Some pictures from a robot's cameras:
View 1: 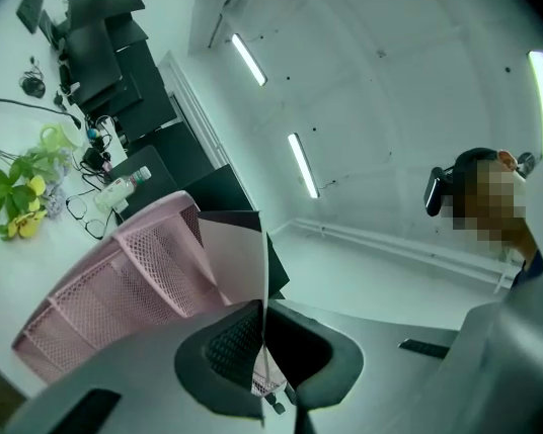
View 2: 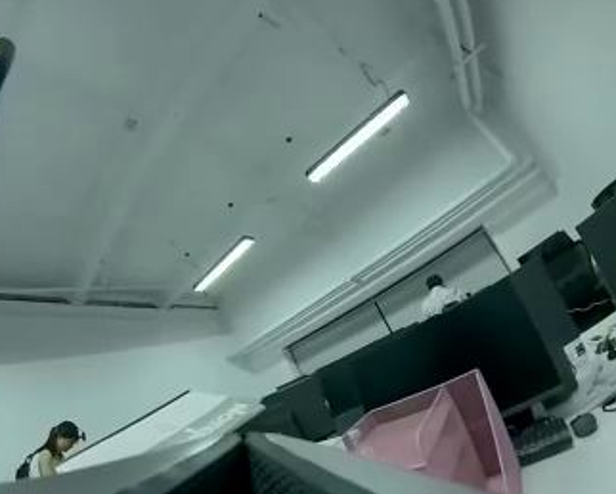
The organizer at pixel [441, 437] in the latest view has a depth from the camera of 0.5m.
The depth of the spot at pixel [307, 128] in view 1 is 2.6m.
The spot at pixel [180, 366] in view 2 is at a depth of 3.6m.
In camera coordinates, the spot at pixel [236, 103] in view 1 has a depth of 3.0m.
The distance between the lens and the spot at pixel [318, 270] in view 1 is 2.5m.
